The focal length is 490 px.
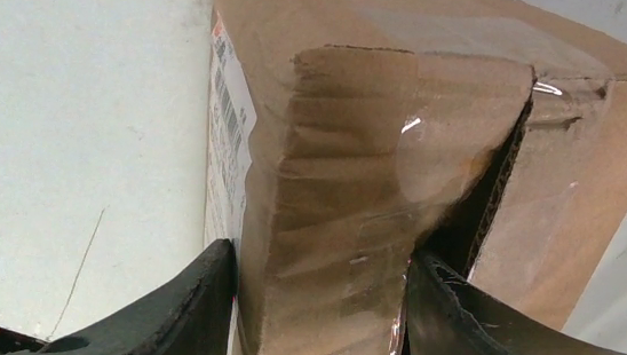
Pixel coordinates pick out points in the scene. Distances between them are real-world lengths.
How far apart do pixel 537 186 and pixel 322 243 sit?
0.166 feet

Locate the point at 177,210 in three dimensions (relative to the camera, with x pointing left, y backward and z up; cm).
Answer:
(6.1, -22.2, -1.5)

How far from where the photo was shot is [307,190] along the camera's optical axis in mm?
94

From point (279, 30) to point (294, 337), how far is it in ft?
0.225

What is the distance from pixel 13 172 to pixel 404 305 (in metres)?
0.152

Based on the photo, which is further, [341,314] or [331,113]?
[341,314]

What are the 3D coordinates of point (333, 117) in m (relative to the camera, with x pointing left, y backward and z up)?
(-0.004, -0.088, 0.011)

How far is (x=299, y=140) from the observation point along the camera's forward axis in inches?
3.46

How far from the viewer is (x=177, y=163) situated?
0.210m

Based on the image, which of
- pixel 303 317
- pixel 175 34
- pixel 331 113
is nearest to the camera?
pixel 331 113

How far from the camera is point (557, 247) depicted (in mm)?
125

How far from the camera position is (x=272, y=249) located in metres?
0.098

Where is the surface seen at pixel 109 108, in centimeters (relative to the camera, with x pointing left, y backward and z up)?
(7.7, -18.8, 2.6)

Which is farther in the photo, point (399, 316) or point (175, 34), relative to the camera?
point (175, 34)

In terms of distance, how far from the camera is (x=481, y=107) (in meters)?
0.097

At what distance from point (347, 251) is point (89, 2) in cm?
12.7

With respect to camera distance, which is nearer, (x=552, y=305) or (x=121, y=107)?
(x=552, y=305)

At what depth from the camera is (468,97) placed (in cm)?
9.5

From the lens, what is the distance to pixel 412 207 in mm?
105

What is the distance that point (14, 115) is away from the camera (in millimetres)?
177

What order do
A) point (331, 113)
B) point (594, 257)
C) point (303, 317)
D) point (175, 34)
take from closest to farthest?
point (331, 113) → point (303, 317) → point (594, 257) → point (175, 34)

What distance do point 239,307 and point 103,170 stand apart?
4.21 inches

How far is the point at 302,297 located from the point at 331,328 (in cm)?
1.5
